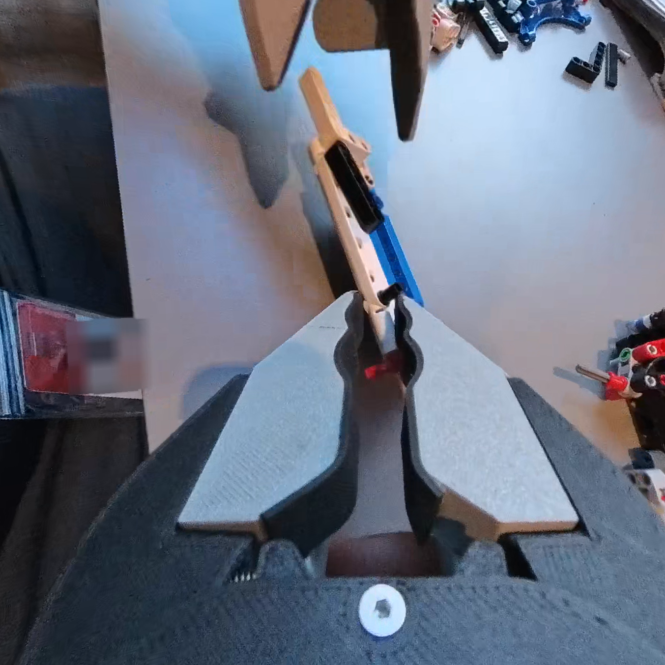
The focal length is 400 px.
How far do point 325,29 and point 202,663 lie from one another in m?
0.234

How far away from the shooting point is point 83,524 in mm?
212

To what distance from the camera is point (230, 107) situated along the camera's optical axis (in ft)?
0.754

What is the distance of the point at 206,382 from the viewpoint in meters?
0.174

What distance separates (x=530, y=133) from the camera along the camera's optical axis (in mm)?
247

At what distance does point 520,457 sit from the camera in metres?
0.071

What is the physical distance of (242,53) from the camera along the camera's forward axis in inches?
9.68

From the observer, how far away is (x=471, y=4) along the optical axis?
0.886 feet

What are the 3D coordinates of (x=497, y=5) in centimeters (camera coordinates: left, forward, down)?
(-12.5, 28.5, -24.3)

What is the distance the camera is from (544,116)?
9.99 inches

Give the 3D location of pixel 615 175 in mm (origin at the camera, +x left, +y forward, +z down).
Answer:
(-188, 241, -104)

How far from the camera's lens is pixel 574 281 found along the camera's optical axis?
208 mm

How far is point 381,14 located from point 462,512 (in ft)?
0.649

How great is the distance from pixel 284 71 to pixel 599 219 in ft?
0.677

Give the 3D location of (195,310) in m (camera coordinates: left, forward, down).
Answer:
(0.058, 0.185, -0.009)
